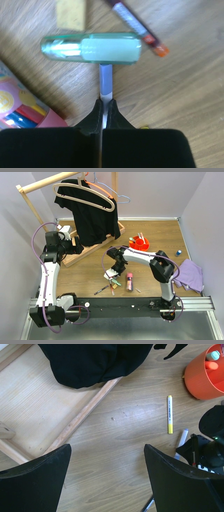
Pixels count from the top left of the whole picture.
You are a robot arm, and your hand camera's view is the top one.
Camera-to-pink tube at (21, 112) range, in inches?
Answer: 4.8 inches
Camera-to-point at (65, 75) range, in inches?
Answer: 5.5 inches
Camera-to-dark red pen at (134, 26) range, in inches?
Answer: 4.3 inches
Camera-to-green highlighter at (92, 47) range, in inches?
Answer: 4.4 inches
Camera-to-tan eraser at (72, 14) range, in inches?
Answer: 4.0 inches
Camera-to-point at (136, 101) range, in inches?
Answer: 6.1 inches
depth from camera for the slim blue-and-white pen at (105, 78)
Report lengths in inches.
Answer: 4.9 inches
